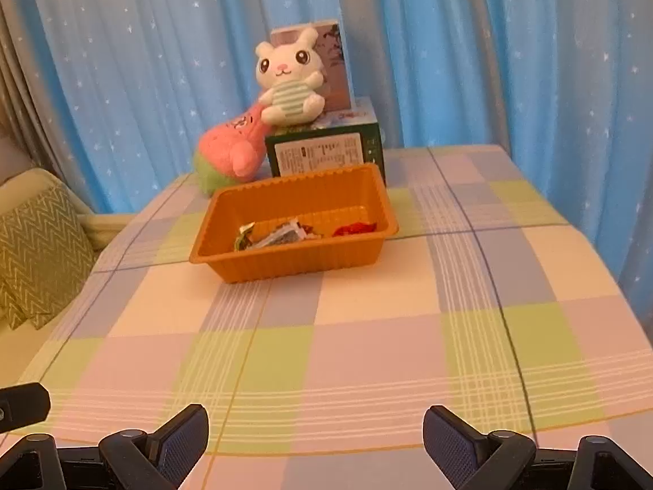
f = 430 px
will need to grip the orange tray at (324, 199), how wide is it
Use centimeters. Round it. 27
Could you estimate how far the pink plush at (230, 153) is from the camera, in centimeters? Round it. 78
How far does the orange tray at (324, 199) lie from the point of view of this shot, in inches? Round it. 27
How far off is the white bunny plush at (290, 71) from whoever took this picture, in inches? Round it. 26
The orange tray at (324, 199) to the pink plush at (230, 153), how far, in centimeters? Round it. 24
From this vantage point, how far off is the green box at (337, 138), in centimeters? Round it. 70
